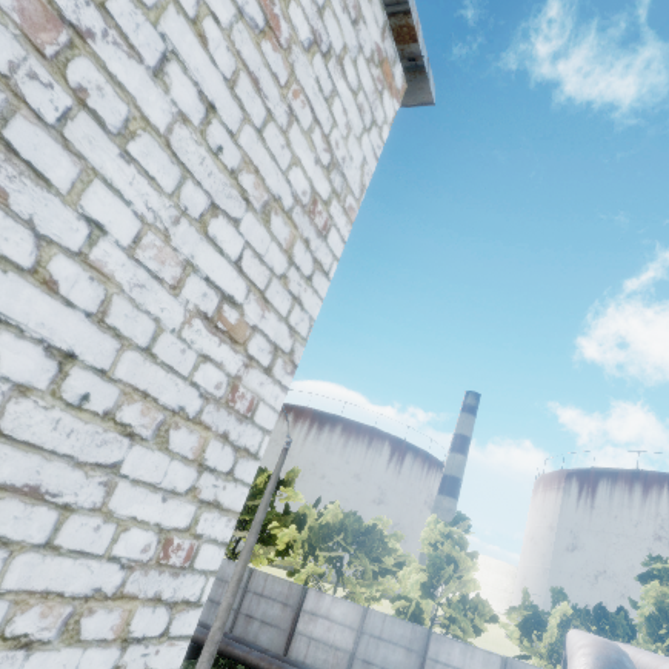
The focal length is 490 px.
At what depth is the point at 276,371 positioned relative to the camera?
4.67 m

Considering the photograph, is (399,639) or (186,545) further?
(399,639)

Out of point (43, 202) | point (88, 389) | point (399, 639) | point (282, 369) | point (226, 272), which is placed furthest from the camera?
point (399, 639)

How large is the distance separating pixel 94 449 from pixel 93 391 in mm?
365

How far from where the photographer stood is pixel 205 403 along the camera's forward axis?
3.93 meters

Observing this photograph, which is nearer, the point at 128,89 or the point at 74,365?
the point at 74,365

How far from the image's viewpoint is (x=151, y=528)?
3.57 m

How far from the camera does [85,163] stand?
3.04 metres

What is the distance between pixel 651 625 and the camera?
19841 mm

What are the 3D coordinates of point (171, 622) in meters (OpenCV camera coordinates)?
(-1.25, 2.24, 3.78)

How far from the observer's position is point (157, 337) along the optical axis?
11.5 feet

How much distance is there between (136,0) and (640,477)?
284 feet

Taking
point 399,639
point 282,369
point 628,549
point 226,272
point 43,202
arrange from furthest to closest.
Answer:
point 628,549
point 399,639
point 282,369
point 226,272
point 43,202

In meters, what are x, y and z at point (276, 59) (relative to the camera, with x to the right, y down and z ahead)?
(-0.43, -2.20, 4.35)

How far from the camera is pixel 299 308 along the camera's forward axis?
4.91m

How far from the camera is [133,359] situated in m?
3.36

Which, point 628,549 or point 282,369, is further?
point 628,549

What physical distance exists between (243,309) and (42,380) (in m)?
1.65

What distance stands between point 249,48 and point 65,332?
8.42 ft

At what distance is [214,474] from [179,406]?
0.73 metres

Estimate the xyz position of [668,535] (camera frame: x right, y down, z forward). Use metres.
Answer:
(48.75, 29.43, 63.76)

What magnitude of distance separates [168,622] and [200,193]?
321 cm

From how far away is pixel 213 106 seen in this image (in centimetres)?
381
